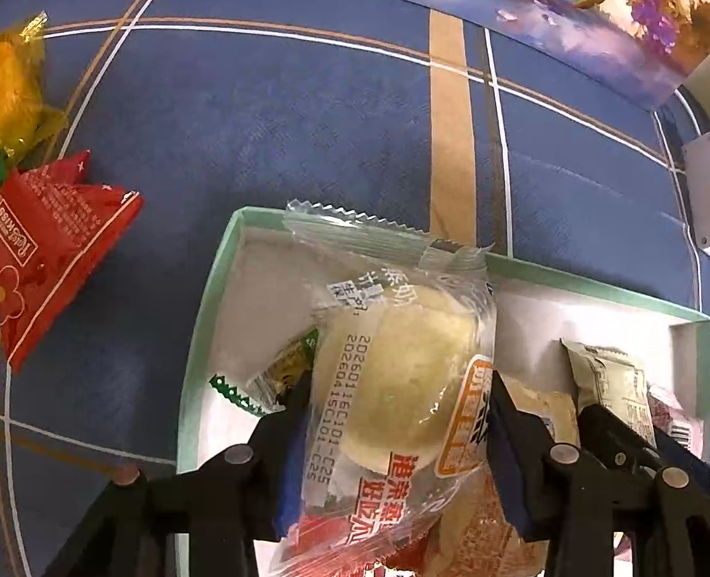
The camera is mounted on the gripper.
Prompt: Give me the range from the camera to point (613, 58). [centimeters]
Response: The depth is 22.3 cm.

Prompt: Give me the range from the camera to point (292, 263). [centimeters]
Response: The depth is 15.4 cm.

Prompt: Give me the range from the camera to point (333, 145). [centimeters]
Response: The depth is 17.7 cm.

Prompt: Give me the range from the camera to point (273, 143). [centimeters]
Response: The depth is 17.0 cm.

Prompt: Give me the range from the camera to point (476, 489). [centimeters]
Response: The depth is 11.5 cm.

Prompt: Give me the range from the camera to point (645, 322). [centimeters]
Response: The depth is 19.3 cm.

